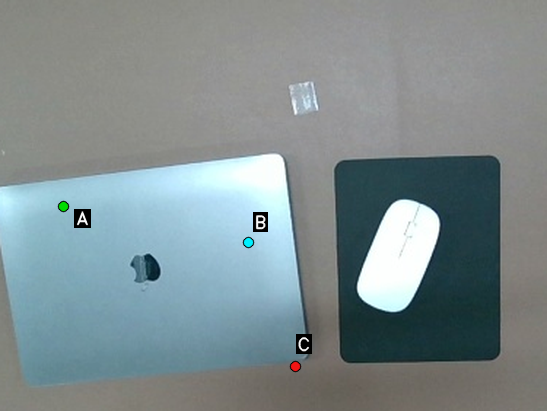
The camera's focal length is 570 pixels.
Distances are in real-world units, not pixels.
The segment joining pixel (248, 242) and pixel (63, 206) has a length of 19.1 cm.
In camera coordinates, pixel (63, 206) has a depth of 59.4 cm.
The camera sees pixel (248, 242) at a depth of 56.5 cm.
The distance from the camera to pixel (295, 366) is 57.6 cm.
